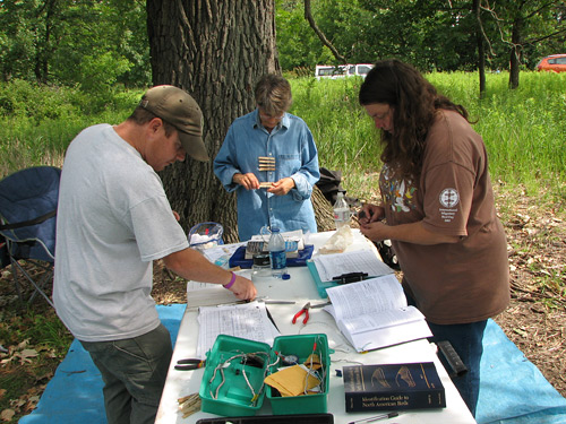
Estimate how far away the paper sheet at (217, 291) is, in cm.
218.0
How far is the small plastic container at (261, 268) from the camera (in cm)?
248.2
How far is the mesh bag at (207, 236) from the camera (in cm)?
293.3
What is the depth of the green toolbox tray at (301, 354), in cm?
147.9
